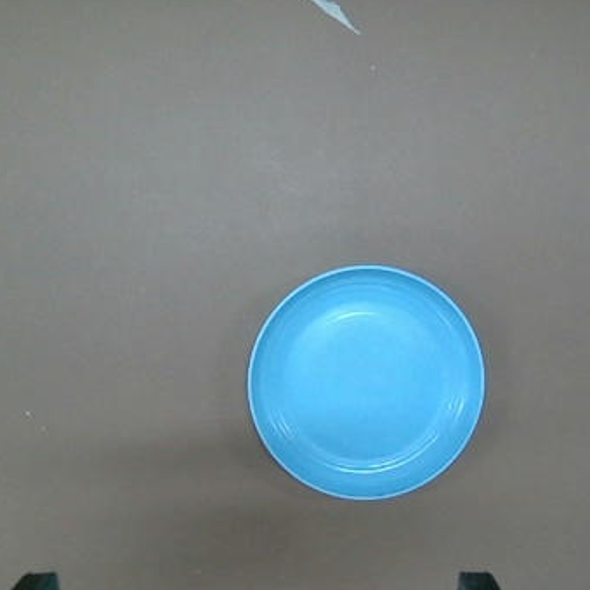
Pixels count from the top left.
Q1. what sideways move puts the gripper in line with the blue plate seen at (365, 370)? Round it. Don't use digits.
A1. Right: six centimetres.

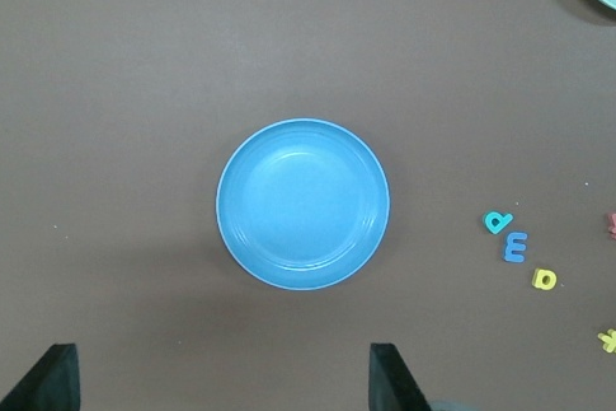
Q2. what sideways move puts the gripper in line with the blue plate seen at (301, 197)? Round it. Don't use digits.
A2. Right: six centimetres.

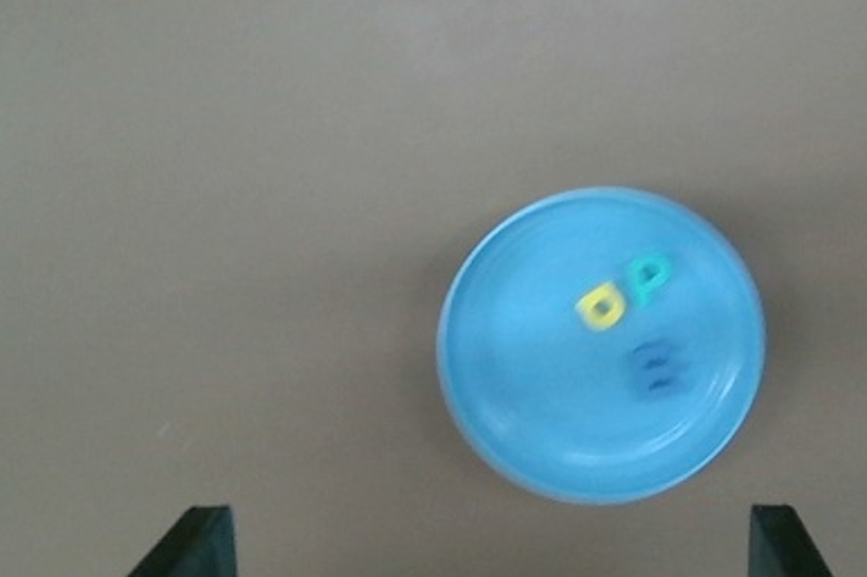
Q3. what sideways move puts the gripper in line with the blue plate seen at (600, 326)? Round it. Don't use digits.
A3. Right: four centimetres.

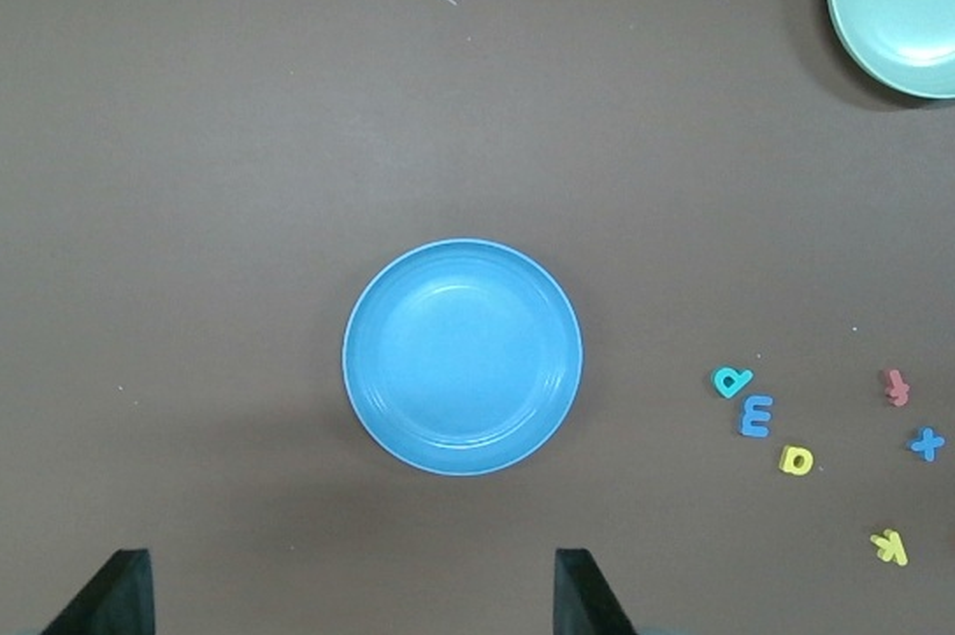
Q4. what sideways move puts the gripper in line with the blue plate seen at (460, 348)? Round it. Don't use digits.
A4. Right: six centimetres.

